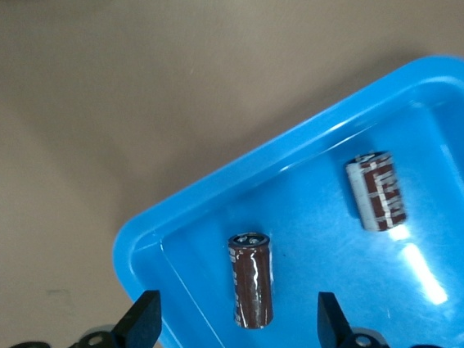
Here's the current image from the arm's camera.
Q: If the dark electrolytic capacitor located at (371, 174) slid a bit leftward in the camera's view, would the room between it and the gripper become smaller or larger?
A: smaller
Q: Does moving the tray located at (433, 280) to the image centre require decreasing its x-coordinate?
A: yes
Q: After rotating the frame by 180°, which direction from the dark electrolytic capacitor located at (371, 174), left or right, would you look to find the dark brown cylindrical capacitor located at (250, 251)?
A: right
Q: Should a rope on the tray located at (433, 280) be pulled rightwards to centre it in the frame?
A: no
